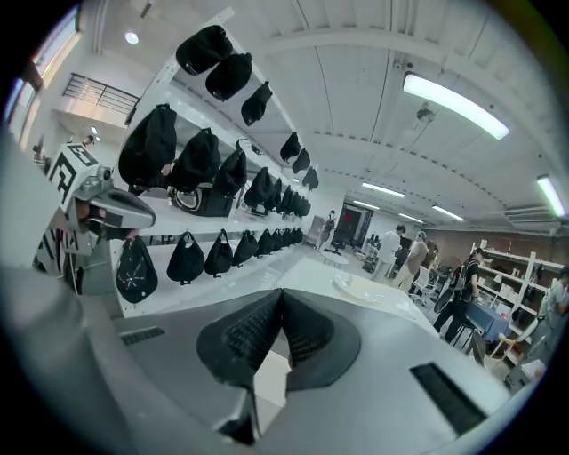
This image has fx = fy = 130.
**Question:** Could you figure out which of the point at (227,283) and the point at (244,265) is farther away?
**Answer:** the point at (244,265)

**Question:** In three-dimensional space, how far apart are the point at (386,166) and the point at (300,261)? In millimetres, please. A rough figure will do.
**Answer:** 3541 mm

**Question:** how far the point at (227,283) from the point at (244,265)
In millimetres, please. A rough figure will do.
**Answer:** 203 mm

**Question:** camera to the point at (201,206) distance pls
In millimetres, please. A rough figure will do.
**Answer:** 647 mm

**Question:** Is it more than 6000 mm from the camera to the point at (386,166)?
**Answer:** no

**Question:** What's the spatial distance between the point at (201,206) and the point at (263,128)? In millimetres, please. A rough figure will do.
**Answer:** 940 mm

